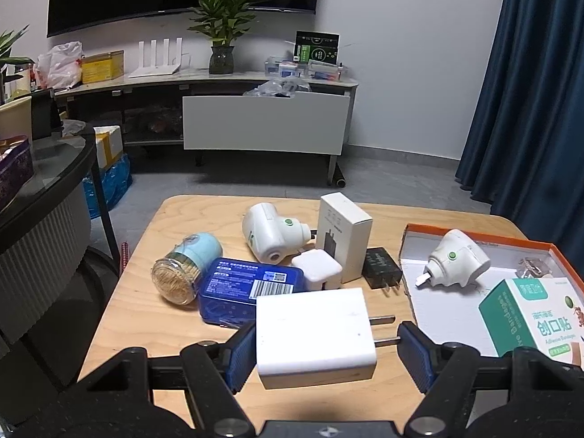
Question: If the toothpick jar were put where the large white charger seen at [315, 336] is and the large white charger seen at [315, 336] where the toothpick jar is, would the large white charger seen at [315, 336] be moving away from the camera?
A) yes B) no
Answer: A) yes

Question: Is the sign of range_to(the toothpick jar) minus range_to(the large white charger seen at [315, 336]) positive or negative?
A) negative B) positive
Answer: B) positive

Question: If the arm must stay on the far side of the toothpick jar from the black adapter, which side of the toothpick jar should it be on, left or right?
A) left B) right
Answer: A) left

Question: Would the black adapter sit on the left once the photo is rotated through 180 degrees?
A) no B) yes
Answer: B) yes

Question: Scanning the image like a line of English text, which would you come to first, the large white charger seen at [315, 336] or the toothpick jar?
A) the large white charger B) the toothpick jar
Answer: B) the toothpick jar

